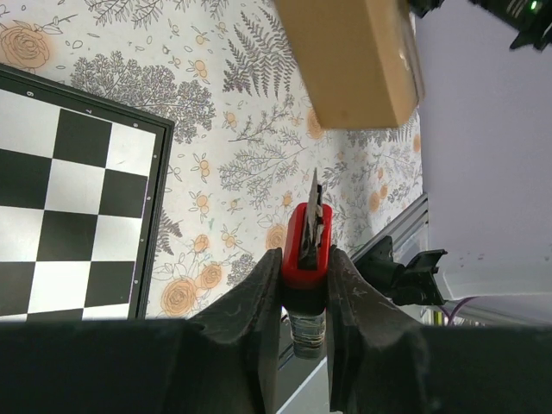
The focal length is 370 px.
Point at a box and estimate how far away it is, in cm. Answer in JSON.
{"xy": [351, 34], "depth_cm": 41.2}
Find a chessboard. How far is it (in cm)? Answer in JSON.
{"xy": [57, 154], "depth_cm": 25.4}
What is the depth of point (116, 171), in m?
0.29
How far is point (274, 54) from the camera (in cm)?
44.0
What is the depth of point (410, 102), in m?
0.47
